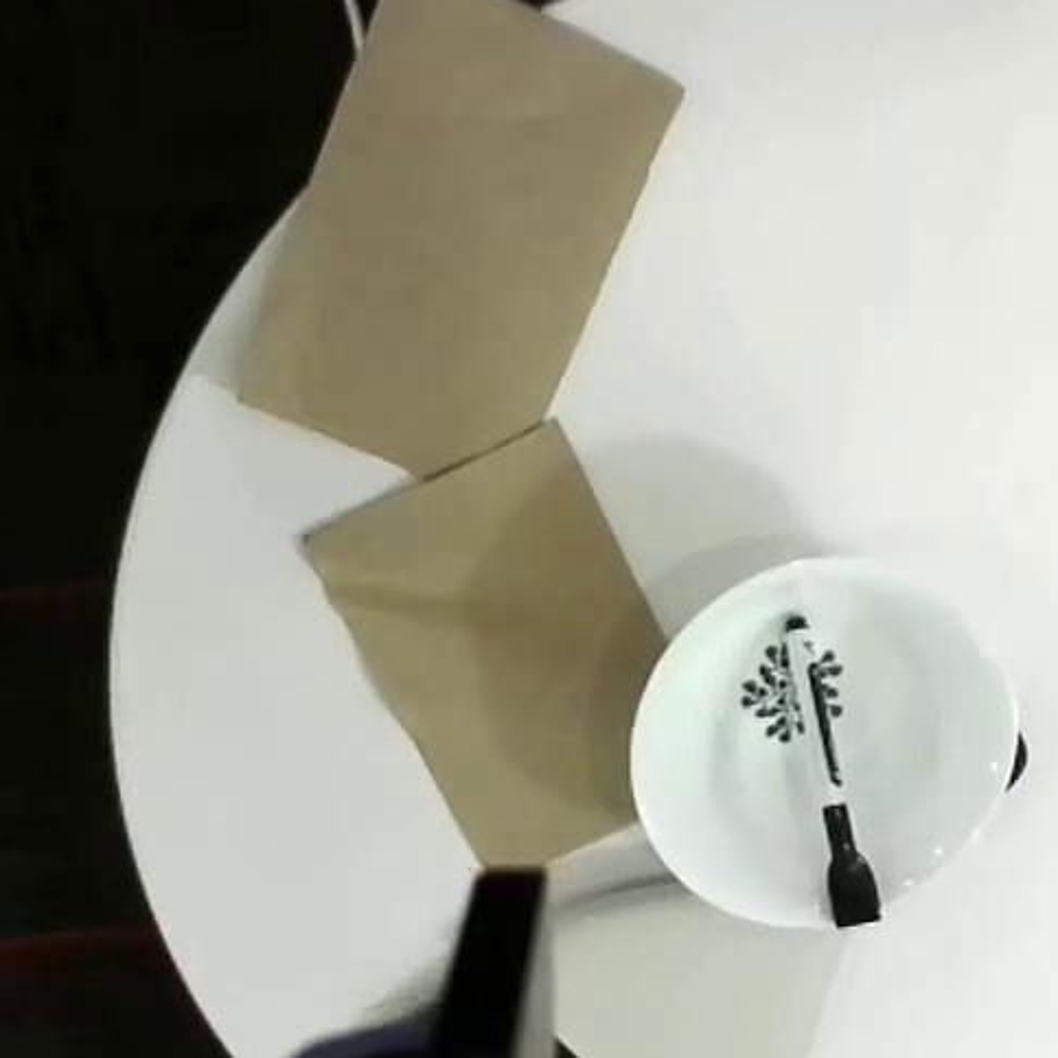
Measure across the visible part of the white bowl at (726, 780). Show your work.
Actual size ≈ 14.2 cm
Edges: (675, 875), (956, 615)
Apparent size = √((956 - 675)² + (875 - 615)²) = 383 px
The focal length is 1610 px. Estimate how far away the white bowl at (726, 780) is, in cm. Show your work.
Distance = focal length × actual size / apparent size = 1610 × 14.2 / 383 = 59.7 cm
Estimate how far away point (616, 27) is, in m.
0.537
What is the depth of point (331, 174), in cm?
53.3
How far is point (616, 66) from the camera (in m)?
0.536
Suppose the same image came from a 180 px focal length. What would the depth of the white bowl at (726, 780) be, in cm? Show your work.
Distance = focal length × actual size / apparent size = 180 × 14.2 / 383 = 6.7 cm
